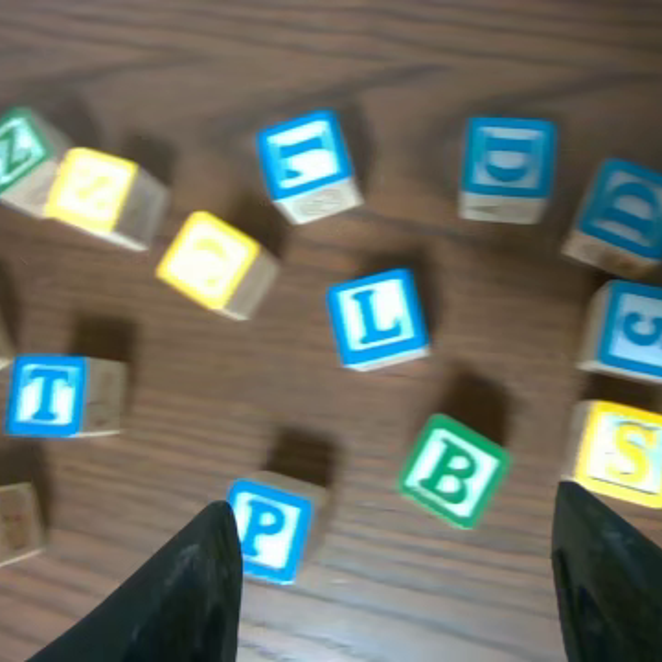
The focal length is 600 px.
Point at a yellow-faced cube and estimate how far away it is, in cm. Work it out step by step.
Position in the image: (627, 440)
Edges: (612, 497), (635, 408)
Apparent size = √((635 − 612)² + (497 − 408)²) = 92 px
Real size ≈ 3.0 cm
Distance from the camera = focal length × real size ÷ apparent size = 600 × 3.0 ÷ 92 = 19.6 cm
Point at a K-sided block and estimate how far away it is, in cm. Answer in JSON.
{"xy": [635, 205], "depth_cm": 20.8}
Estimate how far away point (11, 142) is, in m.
0.247
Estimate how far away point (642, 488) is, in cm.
19.5
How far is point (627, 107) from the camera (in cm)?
24.5
